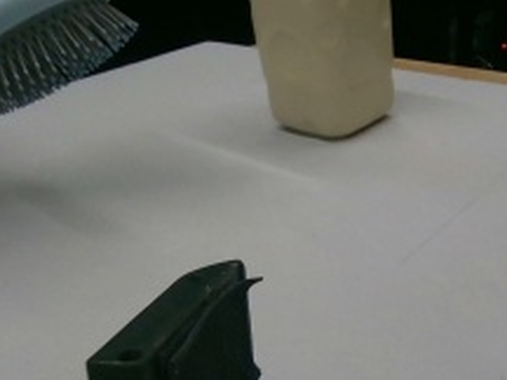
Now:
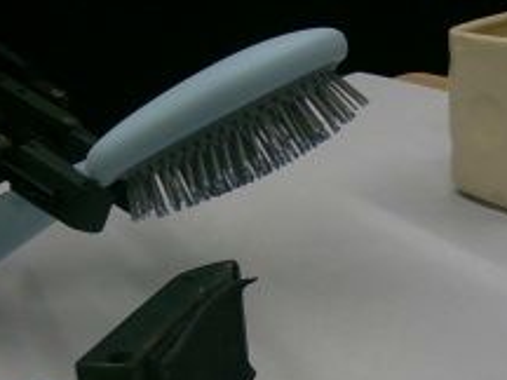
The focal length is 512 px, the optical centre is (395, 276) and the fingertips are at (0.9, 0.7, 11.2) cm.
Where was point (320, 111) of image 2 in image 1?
[96, 29]
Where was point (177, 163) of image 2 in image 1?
out of view
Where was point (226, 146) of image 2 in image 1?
[21, 57]
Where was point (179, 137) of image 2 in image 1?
out of view
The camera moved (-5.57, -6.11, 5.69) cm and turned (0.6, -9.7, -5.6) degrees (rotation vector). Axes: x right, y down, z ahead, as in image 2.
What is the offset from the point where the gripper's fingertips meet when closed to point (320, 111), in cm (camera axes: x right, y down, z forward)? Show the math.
Same point in image 1: (96, 29)
Lens distortion: small
Without the rotation = (96, 29) rotated by (-0.6, 9.7, 5.6) degrees = (226, 32)
Shift in x = 226 - 320 = -94 px
Pixels from centre = 226 - 395 = -169 px
Depth = (focal length * move right - pixels from centre * move ahead) / shift = (512 * (-5.57) - (-169) * 5.69) / (-94) = (-2851.84 - (-961.61)) / (-94) = -1890.23 / (-94) = 20.1 cm
Right of the camera = (x - centre x) * depth / focal length = (320 - 395) * 20.1 / 512 = -2.9 cm
Down from the camera = (y - centre y) * depth / focal length = (111 - 276) * 20.1 / 512 = -6.5 cm
From the fingertips = (right, down, depth) - fingertips = (-2.9, -6.5, 20.1) - (0.9, 0.7, 11.2) = (-3.8, -7.2, 8.9) cm
Between the fingers? no
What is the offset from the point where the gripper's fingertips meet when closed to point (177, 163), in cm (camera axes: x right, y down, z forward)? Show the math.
Same point in image 1: out of view, so can't triangulate
Estimated depth ≈ 20.4 cm
Right of the camera = (x - centre x) * depth / focal length = (177 - 395) * 20.4 / 512 = -8.7 cm
Down from the camera = (y - centre y) * depth / focal length = (163 - 276) * 20.4 / 512 = -4.5 cm
From the fingertips = (right, down, depth) - fingertips = (-8.7, -4.5, 20.4) - (0.9, 0.7, 11.2) = (-9.6, -5.2, 9.2) cm
Between the fingers? no
